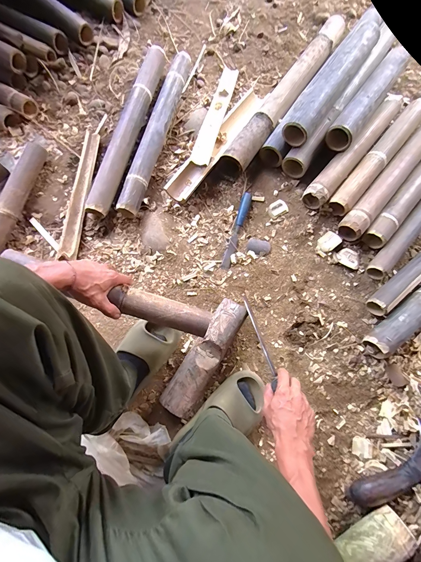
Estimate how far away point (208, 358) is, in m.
0.578
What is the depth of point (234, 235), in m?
0.716
